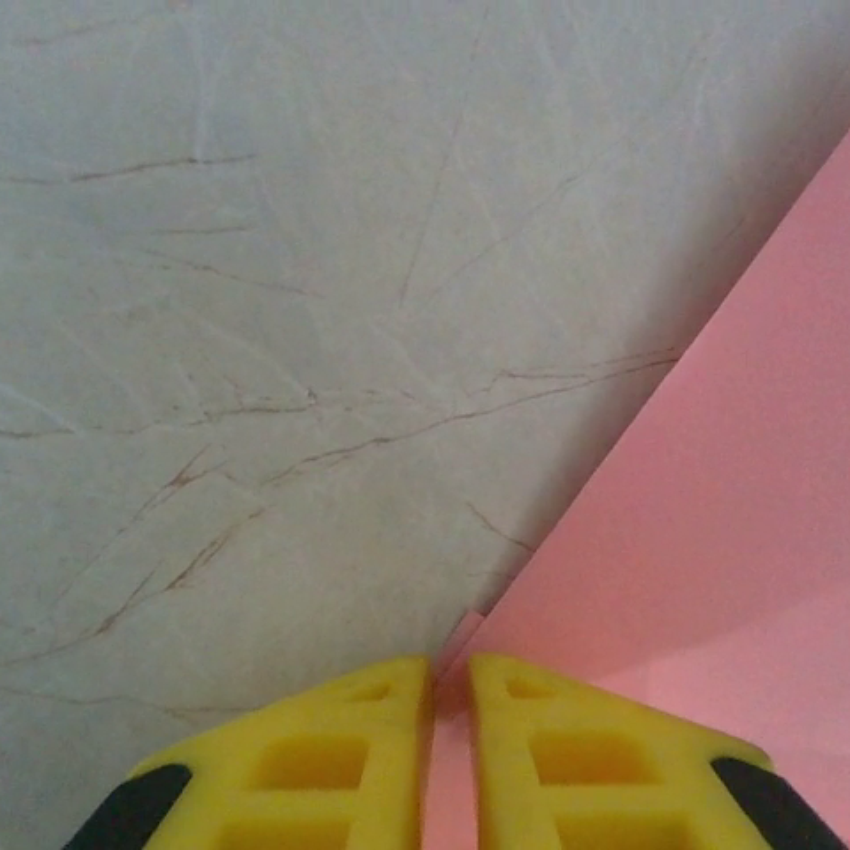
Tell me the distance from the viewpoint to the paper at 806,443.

About 99 millimeters

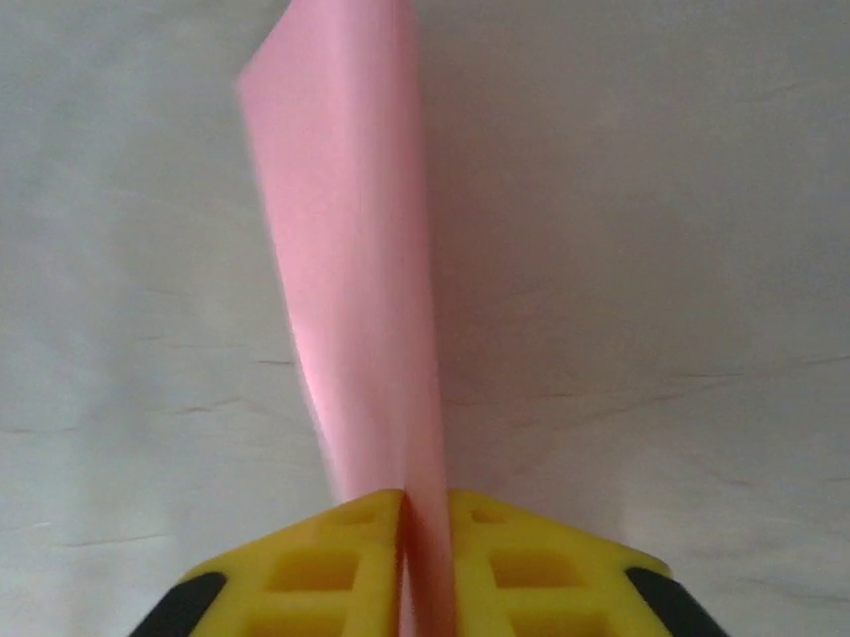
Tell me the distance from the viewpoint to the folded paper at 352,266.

About 144 millimeters

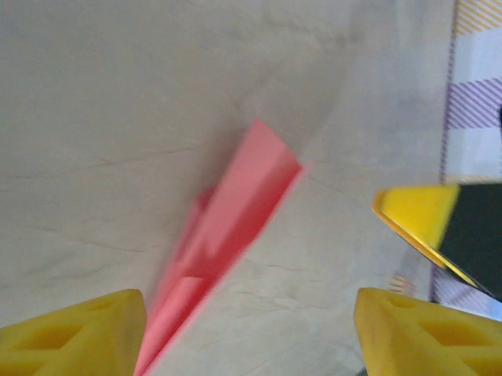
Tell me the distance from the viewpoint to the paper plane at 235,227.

About 216 millimeters

